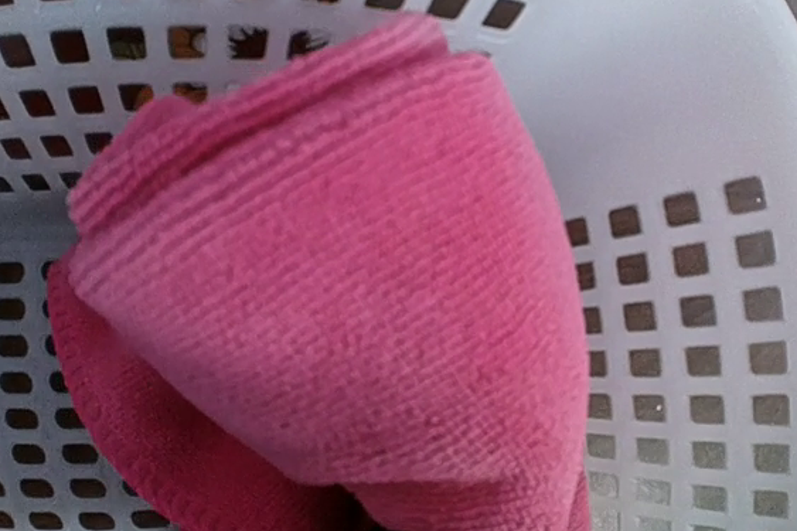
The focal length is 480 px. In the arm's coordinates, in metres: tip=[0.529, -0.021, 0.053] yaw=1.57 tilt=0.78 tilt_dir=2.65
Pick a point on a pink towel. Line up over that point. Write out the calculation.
Pink towel: at (313, 298)
Going straight down, the gripper lands at: (464, 471)
Offset right in the picture ≈ -0.038 m
Offset up in the picture ≈ 0.033 m
Picture right, in the arm's axes = (cos(yaw), sin(yaw)) = (cos(1.57), sin(1.57)) = (0.001, 1.000)
Picture up, in the arm's axes = (-sin(yaw), cos(yaw)) = (-1.000, 0.001)
Move = offset right * picture right + offset up * picture up = -0.038 * (0.001, 1.000) + 0.033 * (-1.000, 0.001) = (-0.033, -0.038) m
Goal = tip + move = (0.529, -0.021) + (-0.033, -0.038) = (0.496, -0.059) m
Distance to move = sqrt((-0.033)^2 + (-0.038)^2) = 0.050 m
Lined up before moving (within 0.02 m)? 0.050 >= 0.02, so no
